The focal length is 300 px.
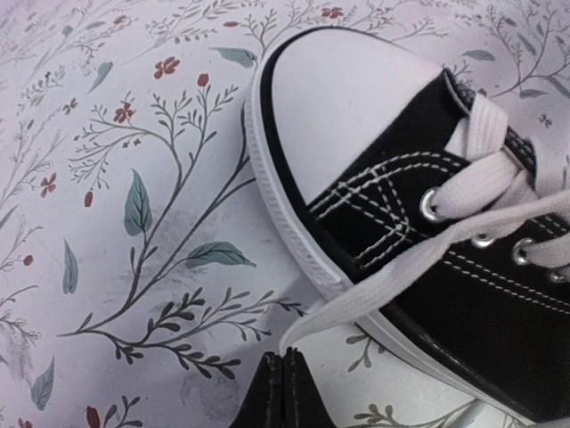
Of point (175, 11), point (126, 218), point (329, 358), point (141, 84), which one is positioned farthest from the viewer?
point (175, 11)

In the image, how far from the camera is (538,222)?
63mm

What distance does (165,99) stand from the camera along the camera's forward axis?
0.141 m

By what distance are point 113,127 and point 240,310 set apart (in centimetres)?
11.3

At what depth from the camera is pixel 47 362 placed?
99mm

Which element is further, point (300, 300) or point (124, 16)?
point (124, 16)

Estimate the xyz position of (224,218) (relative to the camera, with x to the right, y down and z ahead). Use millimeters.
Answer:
(-22, 3, 116)

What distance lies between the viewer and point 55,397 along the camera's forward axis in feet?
0.304

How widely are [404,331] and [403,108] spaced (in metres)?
0.062

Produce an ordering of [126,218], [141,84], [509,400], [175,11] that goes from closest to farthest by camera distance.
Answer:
[509,400], [126,218], [141,84], [175,11]

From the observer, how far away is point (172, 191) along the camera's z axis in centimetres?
12.2

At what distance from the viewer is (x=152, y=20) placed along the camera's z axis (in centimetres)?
17.2

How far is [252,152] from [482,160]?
2.67 inches

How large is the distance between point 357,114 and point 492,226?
0.047m

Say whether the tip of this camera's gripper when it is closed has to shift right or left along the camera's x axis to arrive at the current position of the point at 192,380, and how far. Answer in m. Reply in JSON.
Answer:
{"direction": "left", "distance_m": 0.033}

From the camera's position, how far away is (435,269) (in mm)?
74

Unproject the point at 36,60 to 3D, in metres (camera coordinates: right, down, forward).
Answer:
(-0.213, -0.129, 0.180)

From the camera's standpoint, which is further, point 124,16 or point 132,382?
point 124,16

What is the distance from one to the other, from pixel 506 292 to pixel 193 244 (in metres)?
0.110

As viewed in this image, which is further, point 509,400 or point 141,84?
point 141,84

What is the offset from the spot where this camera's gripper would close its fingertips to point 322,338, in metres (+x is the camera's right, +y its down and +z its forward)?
(0.014, -0.007, 0.005)

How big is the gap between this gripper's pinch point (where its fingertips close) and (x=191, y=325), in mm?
36

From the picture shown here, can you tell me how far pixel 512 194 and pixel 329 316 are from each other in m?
0.061

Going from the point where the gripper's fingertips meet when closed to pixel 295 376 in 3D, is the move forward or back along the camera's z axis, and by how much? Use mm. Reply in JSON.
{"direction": "back", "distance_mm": 19}

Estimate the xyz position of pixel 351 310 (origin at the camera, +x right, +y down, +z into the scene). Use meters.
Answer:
(0.018, 0.027, 0.077)

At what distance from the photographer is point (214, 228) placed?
11.5 cm

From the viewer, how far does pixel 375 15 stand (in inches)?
6.09
